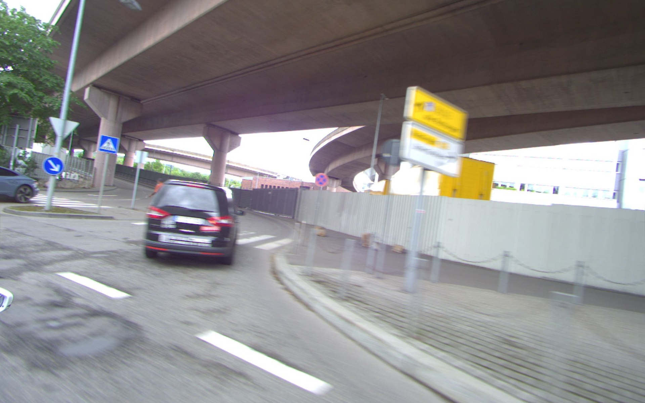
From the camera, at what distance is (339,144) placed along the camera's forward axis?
175ft

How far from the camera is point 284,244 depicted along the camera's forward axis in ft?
40.6

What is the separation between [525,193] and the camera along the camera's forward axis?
51.2 m

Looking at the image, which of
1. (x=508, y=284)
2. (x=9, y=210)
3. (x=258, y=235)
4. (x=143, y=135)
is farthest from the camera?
(x=143, y=135)

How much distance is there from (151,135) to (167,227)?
67.8 meters

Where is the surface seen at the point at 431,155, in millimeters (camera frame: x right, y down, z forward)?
(2028, -999, 6252)

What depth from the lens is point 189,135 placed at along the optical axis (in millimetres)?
57072

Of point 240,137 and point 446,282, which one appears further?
point 240,137

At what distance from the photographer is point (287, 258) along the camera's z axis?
8578 mm

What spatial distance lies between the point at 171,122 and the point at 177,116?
6.45 feet

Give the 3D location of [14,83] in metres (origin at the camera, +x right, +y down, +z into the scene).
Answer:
(-18.98, -7.51, 20.33)

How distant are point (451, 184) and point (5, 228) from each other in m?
15.4

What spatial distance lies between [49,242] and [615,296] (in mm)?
14340

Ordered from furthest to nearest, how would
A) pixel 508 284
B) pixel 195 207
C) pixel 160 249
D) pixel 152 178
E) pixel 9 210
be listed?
1. pixel 152 178
2. pixel 9 210
3. pixel 508 284
4. pixel 195 207
5. pixel 160 249

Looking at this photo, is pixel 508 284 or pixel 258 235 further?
pixel 258 235

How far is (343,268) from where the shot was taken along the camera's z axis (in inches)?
311

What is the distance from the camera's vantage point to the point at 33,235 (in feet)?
25.0

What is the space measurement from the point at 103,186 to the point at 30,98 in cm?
1410

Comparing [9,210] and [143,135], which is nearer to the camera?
[9,210]

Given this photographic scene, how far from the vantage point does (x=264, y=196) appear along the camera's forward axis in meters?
34.7

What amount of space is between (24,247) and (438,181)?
1458 centimetres

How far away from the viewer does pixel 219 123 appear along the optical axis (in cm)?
4391

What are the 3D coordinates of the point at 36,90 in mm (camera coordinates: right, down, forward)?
(-22469, -9058, 25940)
